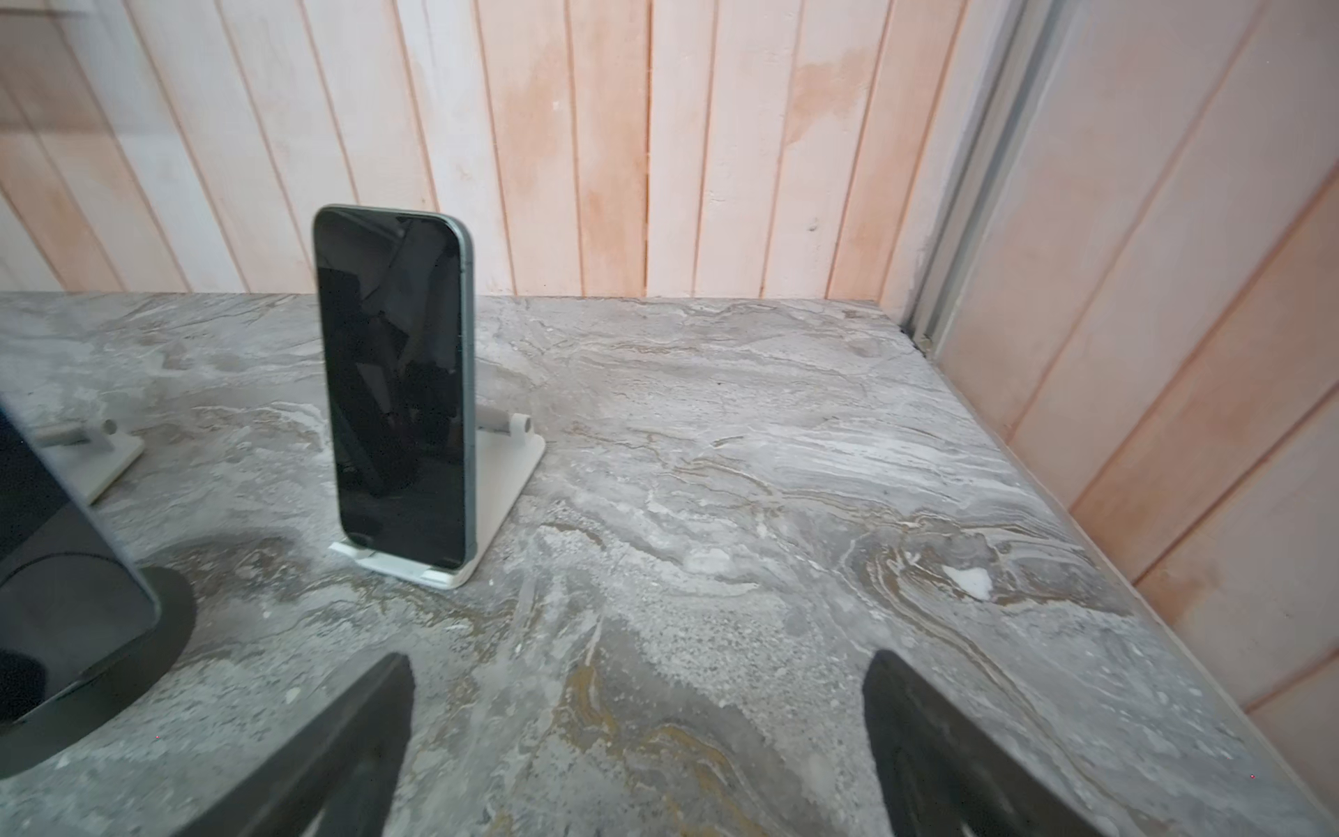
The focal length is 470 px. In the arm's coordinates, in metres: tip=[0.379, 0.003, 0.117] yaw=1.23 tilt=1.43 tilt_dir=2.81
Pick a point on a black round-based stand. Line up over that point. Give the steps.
Black round-based stand: pixel (91, 704)
Spot straight below the gripper: below the picture
Error right in the picture ≈ -0.223 m
Error up in the picture ≈ 0.045 m
Picture right, in the arm's axes = (cos(yaw), sin(yaw)) = (cos(1.23), sin(1.23)) = (0.334, 0.942)
Picture up, in the arm's axes = (-sin(yaw), cos(yaw)) = (-0.942, 0.334)
Move = error right × picture right + error up × picture up = -0.223 × (0.334, 0.942) + 0.045 × (-0.942, 0.334) = (-0.117, -0.195) m
Goal = tip + move = (0.379, 0.003) + (-0.117, -0.195) = (0.262, -0.192) m
Length of the move = √((-0.117)² + (-0.195)²) = 0.227 m
Lined up to begin with (within 0.02 m)? 0.227 ≥ 0.02, so no
